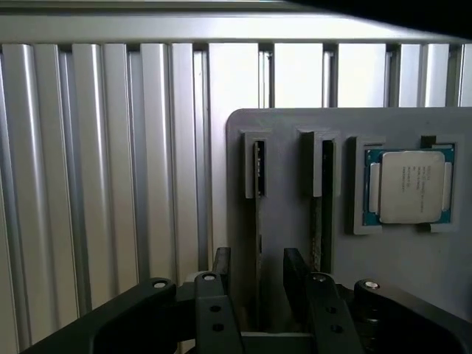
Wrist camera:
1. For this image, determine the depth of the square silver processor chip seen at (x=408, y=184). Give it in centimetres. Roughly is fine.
about 17 cm
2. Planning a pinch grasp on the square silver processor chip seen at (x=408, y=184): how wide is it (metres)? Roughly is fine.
about 0.04 m
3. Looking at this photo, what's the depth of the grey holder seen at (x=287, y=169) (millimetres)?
about 177 mm
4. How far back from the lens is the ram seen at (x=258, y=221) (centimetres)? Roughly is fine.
about 16 cm
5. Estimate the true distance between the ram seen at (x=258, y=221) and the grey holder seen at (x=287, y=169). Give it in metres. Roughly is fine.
about 0.04 m
